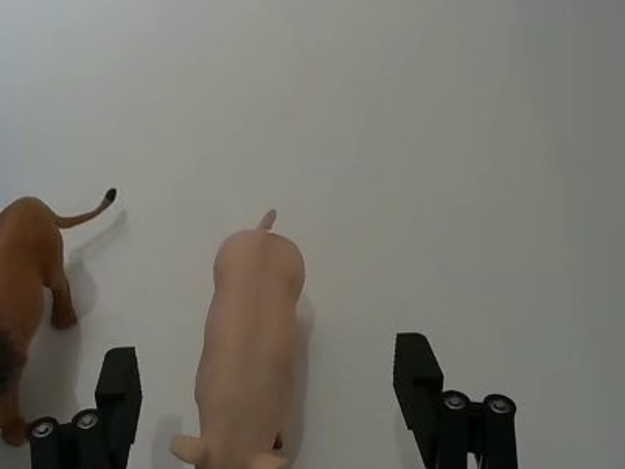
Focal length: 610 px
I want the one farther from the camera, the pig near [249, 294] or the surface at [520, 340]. the surface at [520, 340]
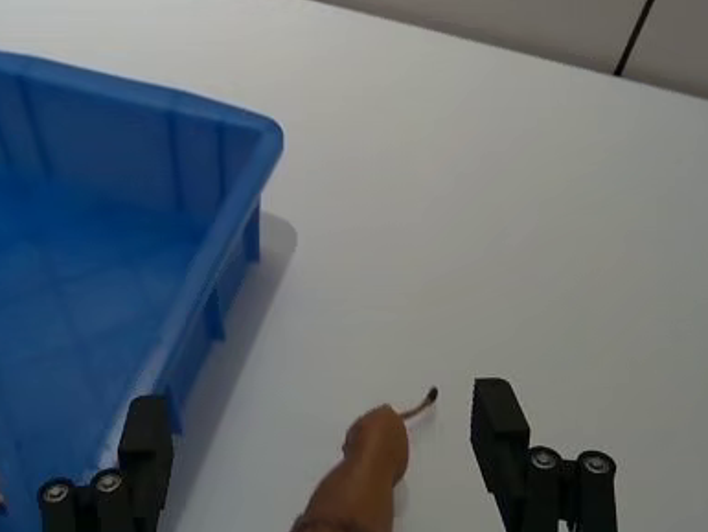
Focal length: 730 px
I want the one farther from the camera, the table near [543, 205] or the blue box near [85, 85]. the table
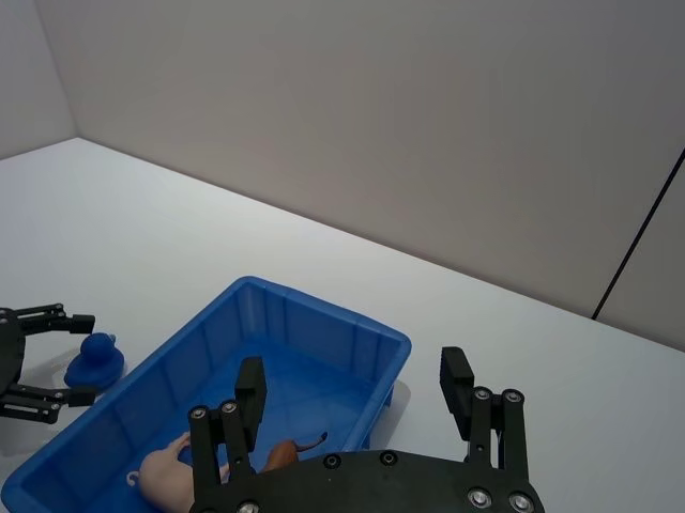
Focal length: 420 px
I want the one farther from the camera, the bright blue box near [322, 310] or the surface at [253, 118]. the surface at [253, 118]
